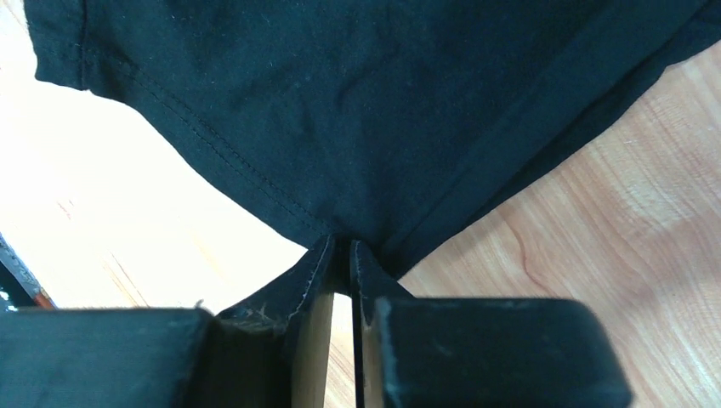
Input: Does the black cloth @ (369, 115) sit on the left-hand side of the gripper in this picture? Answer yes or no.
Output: no
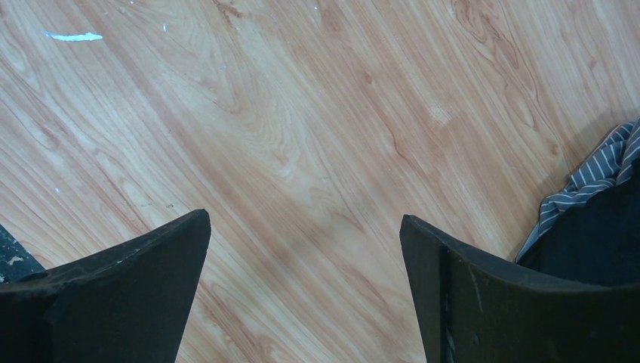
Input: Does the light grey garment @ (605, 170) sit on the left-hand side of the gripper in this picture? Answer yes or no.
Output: no
